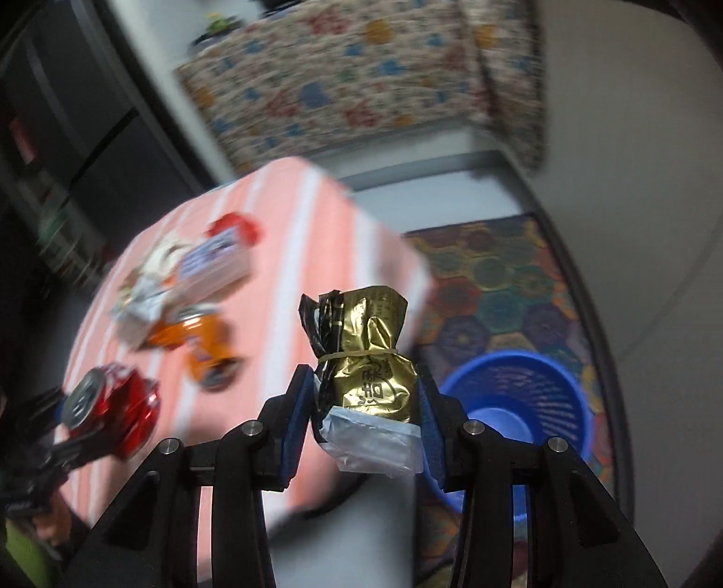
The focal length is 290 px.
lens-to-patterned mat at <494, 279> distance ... 28.8 inches.
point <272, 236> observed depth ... 13.1 inches.
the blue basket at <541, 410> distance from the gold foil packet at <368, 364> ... 19.2 inches.
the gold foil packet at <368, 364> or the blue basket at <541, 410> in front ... The gold foil packet.
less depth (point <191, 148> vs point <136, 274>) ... Point <136, 274>.
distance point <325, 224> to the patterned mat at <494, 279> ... 23.0 inches.
